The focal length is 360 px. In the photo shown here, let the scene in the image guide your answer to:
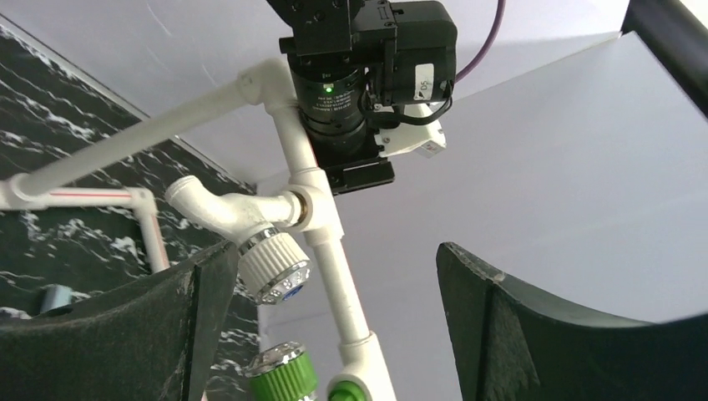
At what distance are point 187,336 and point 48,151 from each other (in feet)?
1.83

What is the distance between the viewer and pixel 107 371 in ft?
0.23

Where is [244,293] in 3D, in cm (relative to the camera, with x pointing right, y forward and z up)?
(-24.5, 80.2, -19.8)

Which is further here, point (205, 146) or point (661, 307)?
point (205, 146)

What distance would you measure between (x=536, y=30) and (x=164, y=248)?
0.83 meters

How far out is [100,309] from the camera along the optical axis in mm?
75

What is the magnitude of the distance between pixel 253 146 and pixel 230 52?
0.27 metres

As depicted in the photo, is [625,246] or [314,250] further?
[625,246]

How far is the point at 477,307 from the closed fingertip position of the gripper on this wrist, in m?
0.07

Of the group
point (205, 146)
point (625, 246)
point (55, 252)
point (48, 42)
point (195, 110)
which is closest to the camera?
point (195, 110)

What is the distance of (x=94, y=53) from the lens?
61.8 centimetres

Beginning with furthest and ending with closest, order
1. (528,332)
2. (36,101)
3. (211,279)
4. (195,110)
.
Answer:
(36,101) > (195,110) > (211,279) > (528,332)

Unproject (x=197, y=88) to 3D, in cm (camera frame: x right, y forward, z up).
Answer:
(-31.6, 72.3, 23.1)

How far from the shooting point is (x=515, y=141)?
2.586ft

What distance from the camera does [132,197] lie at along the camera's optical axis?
1.855ft

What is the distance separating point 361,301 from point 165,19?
0.63 meters

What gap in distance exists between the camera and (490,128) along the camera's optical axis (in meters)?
0.82

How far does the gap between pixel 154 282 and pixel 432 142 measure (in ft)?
0.96

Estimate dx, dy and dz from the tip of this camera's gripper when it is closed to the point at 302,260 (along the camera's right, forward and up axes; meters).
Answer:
(-0.021, 0.055, -0.014)

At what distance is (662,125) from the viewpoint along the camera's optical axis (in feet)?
2.28

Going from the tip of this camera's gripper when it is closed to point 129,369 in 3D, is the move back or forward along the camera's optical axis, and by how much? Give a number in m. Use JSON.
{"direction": "back", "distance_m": 0.073}

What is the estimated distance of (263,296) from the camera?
0.19 meters

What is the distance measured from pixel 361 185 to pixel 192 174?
0.54 metres

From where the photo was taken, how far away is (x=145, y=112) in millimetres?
753

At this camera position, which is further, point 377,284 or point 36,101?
point 377,284

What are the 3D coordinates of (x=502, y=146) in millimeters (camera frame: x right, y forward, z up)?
(325, 795, 127)

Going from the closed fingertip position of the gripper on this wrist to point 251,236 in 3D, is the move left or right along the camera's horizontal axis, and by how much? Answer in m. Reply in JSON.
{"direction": "left", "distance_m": 0.050}
